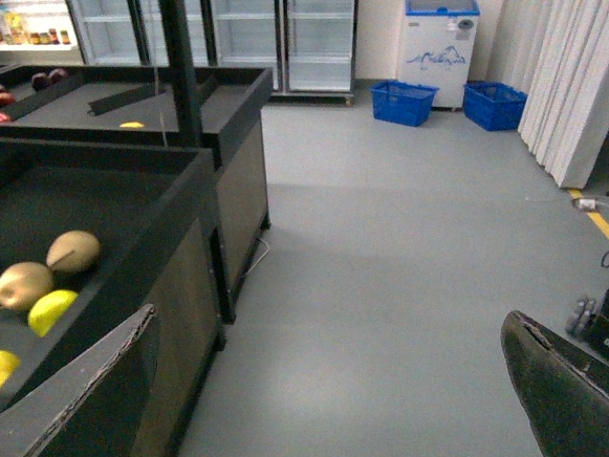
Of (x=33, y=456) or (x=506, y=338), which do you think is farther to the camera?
(x=506, y=338)

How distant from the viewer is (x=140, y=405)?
0.089 metres

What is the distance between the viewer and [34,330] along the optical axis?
26.53 inches

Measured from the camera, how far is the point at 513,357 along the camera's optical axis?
0.320 ft

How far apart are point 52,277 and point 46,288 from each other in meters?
0.032

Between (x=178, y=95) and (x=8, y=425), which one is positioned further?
(x=178, y=95)

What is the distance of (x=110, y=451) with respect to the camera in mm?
78

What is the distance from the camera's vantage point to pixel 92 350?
0.256ft

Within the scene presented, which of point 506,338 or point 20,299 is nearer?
point 506,338

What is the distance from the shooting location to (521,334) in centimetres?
9.4

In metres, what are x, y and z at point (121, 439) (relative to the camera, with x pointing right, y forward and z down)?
(-0.037, 0.082, 0.042)

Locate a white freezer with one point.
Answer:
(437, 35)

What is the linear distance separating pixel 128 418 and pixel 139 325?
19 mm

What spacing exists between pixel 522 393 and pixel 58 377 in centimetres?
9.4

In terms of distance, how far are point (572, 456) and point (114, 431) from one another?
0.087 metres

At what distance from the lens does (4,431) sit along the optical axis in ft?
0.201

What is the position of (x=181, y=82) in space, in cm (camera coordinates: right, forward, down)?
(-28.8, 97.1, -34.3)

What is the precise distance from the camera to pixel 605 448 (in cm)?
7.2
